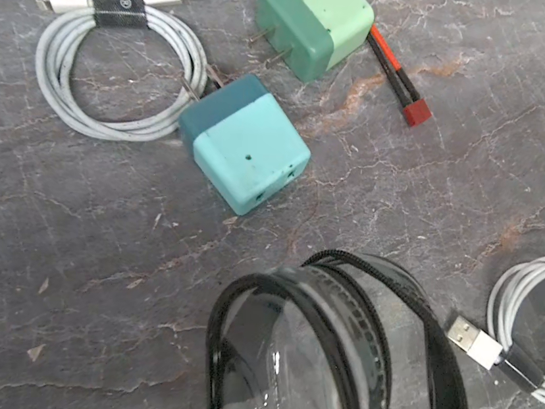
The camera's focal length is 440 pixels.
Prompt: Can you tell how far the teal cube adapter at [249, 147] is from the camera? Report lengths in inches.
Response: about 7.8 in

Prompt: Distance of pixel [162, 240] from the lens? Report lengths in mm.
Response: about 208 mm

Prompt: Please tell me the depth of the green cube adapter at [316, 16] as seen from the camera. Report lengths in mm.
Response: about 221 mm

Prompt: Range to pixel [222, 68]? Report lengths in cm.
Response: about 23.8 cm

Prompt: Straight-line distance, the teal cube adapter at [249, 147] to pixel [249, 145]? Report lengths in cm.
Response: about 0.1 cm

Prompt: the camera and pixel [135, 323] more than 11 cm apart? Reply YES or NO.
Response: YES

